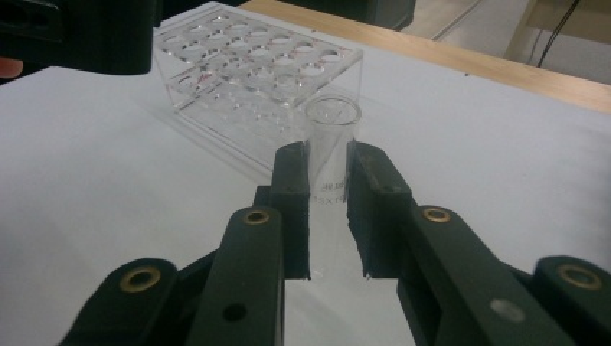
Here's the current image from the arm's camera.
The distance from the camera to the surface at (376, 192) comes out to 7cm.
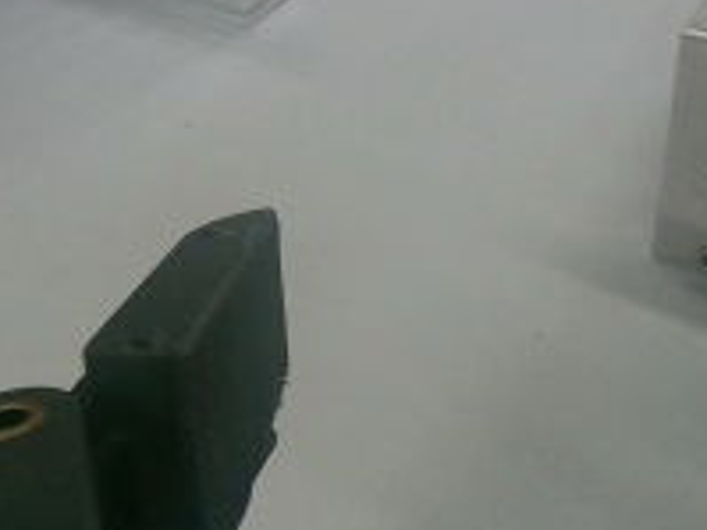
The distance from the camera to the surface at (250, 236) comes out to 10cm.
